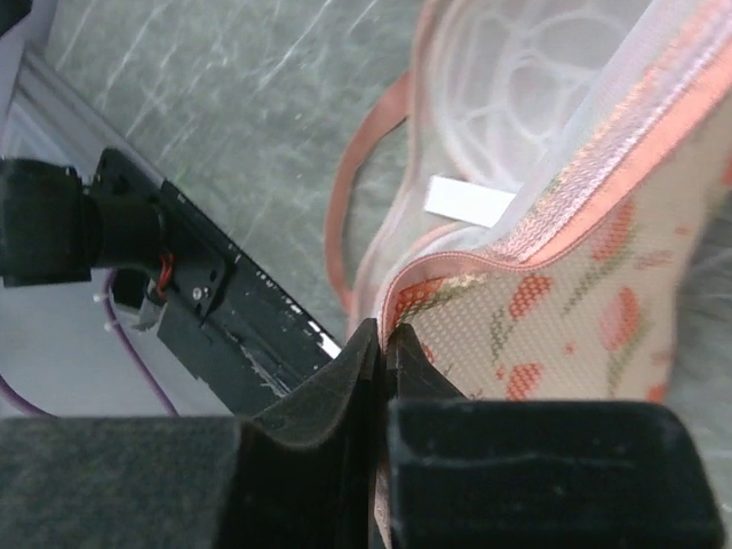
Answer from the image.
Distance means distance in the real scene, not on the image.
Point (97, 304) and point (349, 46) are 36.8 centimetres apart.
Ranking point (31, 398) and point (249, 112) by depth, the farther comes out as point (31, 398).
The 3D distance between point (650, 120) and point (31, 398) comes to 70.3 centimetres.
